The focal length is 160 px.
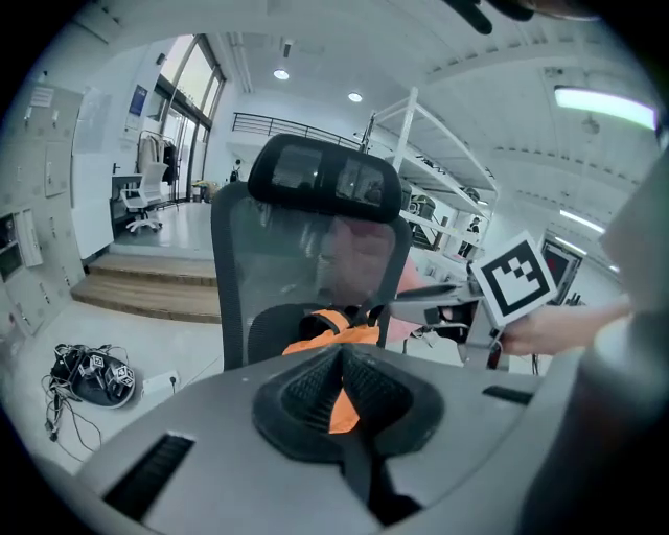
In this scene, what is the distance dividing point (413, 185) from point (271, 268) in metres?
2.019

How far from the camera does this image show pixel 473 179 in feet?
5.256

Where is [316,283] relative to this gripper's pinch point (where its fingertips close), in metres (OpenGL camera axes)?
(-0.065, 0.005, -0.309)

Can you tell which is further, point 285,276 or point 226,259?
point 285,276

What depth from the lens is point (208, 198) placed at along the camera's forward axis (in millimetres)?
3951

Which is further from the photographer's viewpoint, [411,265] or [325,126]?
[325,126]

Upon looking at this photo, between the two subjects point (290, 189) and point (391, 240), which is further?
point (391, 240)

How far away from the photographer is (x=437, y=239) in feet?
16.380

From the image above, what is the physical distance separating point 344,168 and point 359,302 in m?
0.371

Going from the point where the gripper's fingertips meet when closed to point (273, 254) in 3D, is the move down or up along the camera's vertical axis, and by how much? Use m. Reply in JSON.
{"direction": "up", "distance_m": 0.081}

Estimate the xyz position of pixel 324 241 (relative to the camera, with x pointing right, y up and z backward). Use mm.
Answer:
(-33, 63, -408)

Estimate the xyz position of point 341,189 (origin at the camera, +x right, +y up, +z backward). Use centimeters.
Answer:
(0.9, 18.1, -35.4)

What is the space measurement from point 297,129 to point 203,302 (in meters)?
6.934

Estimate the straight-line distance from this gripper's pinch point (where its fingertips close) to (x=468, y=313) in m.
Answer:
0.144

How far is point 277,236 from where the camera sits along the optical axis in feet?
1.193

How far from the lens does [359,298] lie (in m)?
0.471

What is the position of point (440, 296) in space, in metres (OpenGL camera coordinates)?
(0.134, -0.039, -0.182)

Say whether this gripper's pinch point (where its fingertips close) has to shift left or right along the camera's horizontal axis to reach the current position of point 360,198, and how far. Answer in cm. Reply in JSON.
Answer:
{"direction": "right", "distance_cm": 4.8}

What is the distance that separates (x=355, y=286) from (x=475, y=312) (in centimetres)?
34.4

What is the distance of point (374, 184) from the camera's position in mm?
355

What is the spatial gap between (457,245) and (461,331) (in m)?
3.001

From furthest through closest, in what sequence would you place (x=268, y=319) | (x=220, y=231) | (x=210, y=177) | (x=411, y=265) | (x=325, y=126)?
(x=325, y=126), (x=210, y=177), (x=411, y=265), (x=268, y=319), (x=220, y=231)

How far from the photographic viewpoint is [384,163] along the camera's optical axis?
0.348 meters

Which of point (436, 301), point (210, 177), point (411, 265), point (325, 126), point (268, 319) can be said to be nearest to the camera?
point (436, 301)

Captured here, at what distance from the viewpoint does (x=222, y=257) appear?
0.310m

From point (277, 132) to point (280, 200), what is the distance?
7134 millimetres

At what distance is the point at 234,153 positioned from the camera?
4795 millimetres
